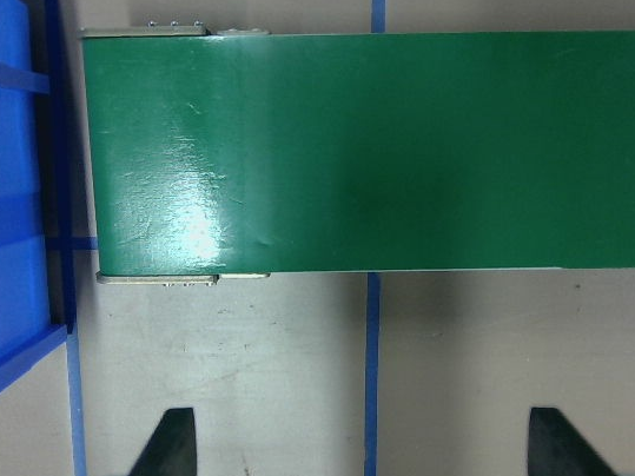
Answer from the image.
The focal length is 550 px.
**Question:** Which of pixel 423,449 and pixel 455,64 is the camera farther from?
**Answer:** pixel 423,449

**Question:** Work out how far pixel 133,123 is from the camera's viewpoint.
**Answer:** 35.7 centimetres

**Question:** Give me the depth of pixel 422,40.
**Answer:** 34.7 centimetres

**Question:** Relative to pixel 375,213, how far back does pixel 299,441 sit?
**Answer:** 10.1 centimetres

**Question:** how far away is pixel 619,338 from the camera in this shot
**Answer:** 44.1 centimetres

